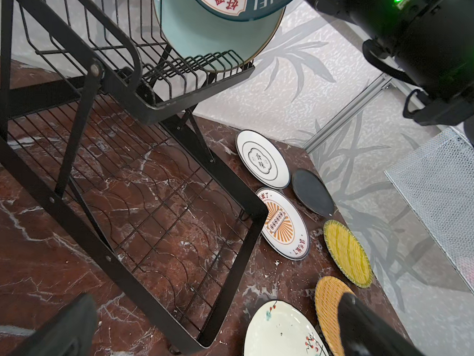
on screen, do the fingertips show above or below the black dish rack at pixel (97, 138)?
below

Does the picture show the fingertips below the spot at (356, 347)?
no

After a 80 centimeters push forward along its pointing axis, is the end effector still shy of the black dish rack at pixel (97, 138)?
no

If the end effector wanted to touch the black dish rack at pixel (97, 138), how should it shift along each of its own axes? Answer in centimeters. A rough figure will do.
left: 22 centimeters / down: 7 centimeters / forward: 36 centimeters

